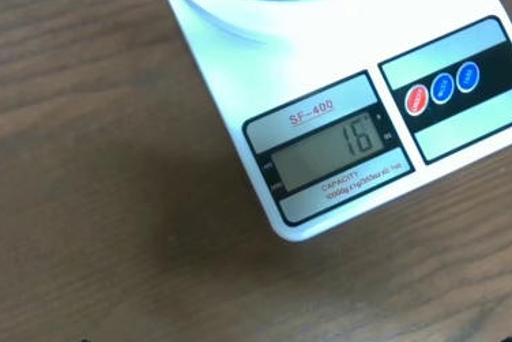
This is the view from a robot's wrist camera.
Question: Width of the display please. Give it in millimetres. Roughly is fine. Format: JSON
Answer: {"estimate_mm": 20}

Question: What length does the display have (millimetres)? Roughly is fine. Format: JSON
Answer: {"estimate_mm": 51}

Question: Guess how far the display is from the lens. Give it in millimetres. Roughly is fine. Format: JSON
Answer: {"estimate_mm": 212}

